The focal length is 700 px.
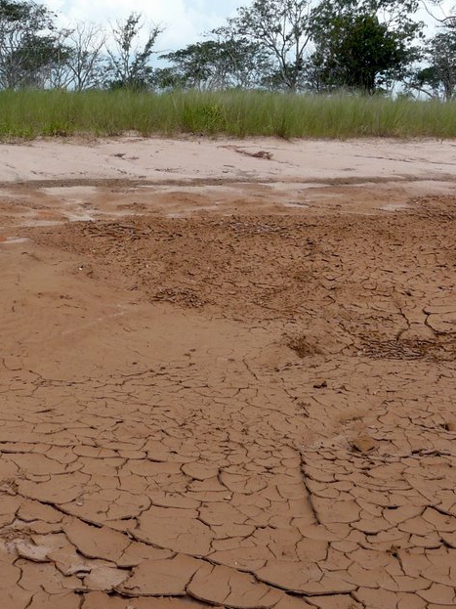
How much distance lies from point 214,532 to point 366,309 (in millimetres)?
2246

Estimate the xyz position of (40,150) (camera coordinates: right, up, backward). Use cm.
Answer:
(-202, 166, -741)

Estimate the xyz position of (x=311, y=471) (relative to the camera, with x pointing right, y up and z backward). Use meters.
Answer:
(0.30, -0.59, -2.55)

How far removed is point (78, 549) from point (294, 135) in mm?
7733

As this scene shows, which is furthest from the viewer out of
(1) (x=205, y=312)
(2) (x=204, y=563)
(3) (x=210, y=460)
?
(1) (x=205, y=312)

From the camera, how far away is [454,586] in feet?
6.55

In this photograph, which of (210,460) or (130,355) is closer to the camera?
(210,460)

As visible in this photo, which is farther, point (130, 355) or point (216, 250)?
point (216, 250)

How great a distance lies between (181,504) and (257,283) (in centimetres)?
235

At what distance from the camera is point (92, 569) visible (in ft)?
6.57

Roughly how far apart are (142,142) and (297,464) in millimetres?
6327

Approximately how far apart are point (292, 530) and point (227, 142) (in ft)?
23.1

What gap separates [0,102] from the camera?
9.35 m

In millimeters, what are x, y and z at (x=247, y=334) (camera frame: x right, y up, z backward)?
(104, -162, -3833)

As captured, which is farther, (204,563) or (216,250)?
(216,250)

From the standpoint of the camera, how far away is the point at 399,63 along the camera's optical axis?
2004 cm

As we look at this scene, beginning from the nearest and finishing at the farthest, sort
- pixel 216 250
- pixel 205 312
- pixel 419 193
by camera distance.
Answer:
pixel 205 312 < pixel 216 250 < pixel 419 193

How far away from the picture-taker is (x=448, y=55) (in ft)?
83.3

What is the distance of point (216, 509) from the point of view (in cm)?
229

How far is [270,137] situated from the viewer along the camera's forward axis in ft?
29.7

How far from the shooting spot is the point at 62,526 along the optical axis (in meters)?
2.17

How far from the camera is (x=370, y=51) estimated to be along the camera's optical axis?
19.3m

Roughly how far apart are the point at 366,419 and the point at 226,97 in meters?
7.25
